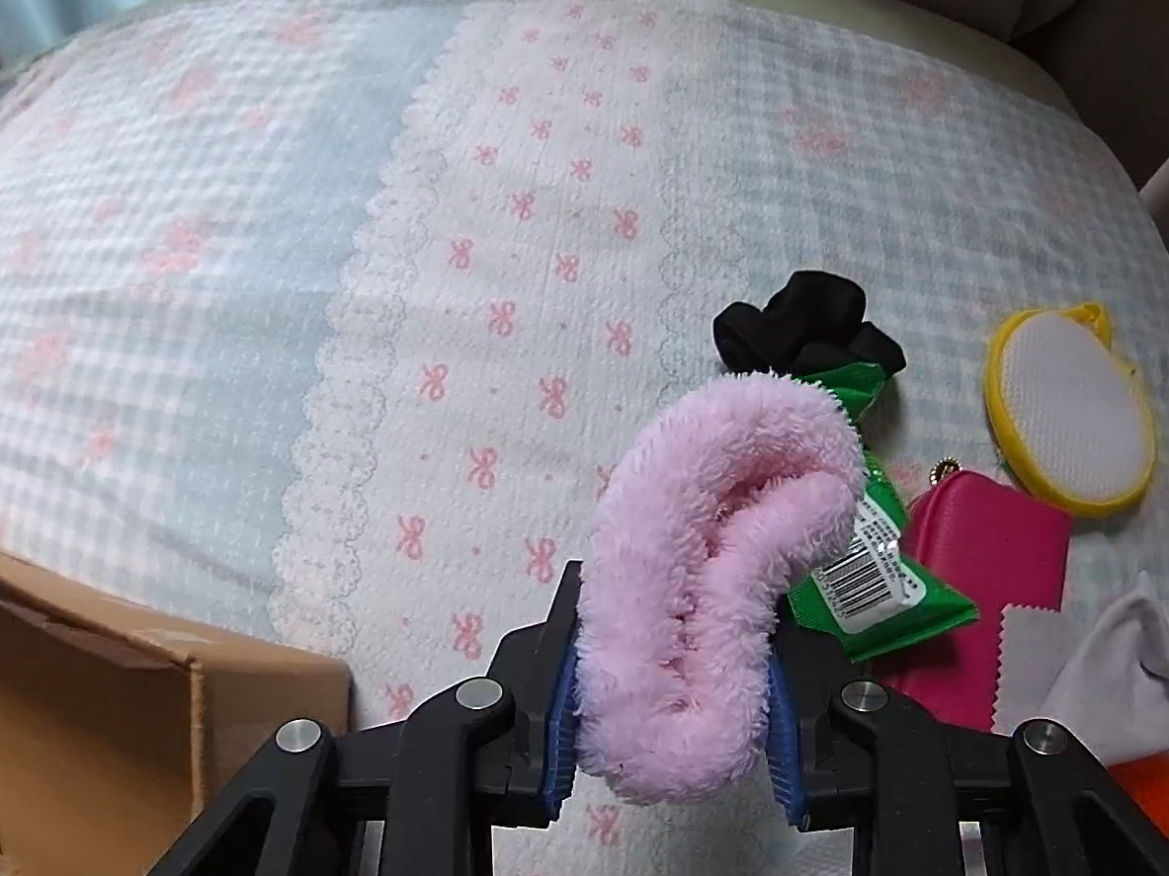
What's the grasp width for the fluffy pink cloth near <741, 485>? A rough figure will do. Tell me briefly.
Side to side, the width of the fluffy pink cloth near <741, 485> is about 3cm.
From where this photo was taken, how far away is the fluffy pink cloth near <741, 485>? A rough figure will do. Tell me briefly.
Seen from the camera, the fluffy pink cloth near <741, 485> lies at a depth of 10cm.
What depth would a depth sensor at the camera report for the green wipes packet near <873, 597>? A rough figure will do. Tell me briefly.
Looking through the camera, the green wipes packet near <873, 597> is about 16cm away.
